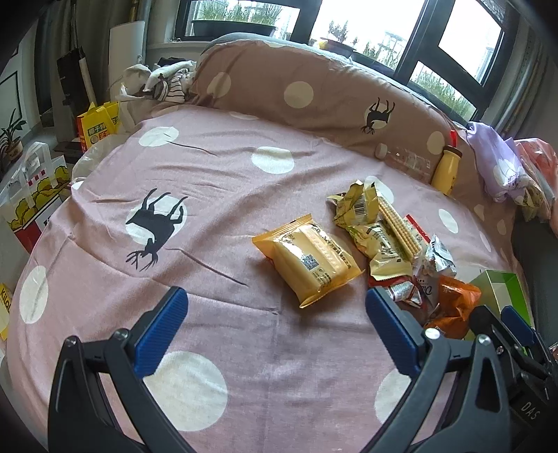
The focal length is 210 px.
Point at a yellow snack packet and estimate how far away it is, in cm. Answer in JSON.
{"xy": [309, 260], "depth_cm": 19.1}
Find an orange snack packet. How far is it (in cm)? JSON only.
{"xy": [458, 298], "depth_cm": 16.2}
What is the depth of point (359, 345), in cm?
17.2
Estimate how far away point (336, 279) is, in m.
0.189
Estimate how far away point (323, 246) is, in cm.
20.6
